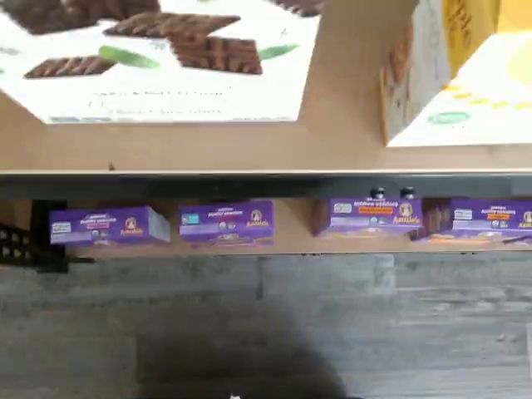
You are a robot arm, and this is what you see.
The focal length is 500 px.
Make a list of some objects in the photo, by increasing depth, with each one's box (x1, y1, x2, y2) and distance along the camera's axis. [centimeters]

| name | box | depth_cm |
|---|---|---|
| yellow and white box | [380, 0, 532, 147] | 18.6 |
| purple snack box | [50, 206, 170, 246] | 73.4 |
| purple snack box | [314, 198, 422, 238] | 73.7 |
| purple snack box | [180, 200, 274, 247] | 73.8 |
| purple snack box | [411, 200, 532, 244] | 75.7 |

